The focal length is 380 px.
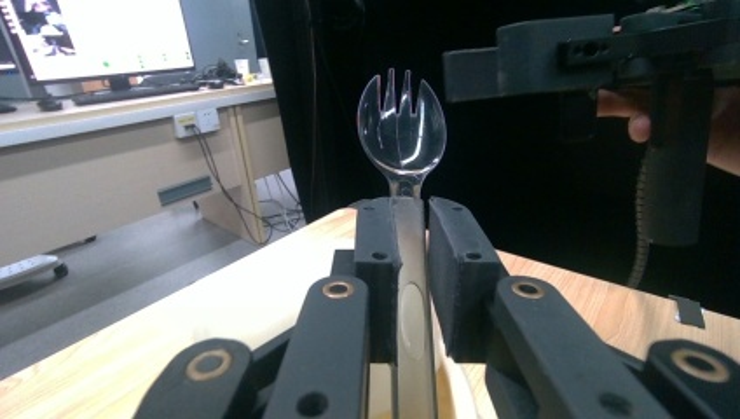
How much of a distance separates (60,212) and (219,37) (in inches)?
112.03

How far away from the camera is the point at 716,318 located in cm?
42.1

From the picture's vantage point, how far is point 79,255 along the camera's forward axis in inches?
72.41

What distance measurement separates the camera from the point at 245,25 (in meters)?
3.679

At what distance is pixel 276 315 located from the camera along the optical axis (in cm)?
45.6

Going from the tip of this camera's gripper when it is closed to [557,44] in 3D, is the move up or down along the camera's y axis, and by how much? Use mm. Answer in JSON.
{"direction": "up", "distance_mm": 66}

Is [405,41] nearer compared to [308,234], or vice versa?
[308,234]

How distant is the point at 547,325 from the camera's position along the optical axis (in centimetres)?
5.2

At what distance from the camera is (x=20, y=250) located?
1.175 meters

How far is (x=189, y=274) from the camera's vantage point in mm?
1642

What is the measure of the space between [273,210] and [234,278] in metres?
1.512

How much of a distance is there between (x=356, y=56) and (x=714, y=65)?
55.16 inches

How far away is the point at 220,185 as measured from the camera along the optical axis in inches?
63.65

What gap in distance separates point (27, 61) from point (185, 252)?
93.4 cm

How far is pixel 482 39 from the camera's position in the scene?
1.078 meters

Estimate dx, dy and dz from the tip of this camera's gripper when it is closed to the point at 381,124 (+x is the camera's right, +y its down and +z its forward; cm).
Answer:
(-0.7, -3.0, -1.2)

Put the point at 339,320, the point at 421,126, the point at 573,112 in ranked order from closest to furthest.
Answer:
the point at 339,320 < the point at 421,126 < the point at 573,112

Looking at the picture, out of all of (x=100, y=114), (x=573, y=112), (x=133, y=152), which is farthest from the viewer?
(x=133, y=152)

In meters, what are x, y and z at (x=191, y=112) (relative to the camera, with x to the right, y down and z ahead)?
(-0.677, -0.367, 1.425)

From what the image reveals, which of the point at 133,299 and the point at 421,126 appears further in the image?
the point at 133,299

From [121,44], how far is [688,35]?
1849 millimetres

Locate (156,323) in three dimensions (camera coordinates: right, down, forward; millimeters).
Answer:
(-258, 137, 453)

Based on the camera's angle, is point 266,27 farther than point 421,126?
Yes

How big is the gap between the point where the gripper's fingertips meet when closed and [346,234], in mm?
524

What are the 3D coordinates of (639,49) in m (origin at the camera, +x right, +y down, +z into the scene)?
(0.095, -0.057, 0.133)

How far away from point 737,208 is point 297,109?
1302 millimetres

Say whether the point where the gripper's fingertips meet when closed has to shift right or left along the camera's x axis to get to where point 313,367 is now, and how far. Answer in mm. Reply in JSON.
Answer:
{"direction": "left", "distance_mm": 16}
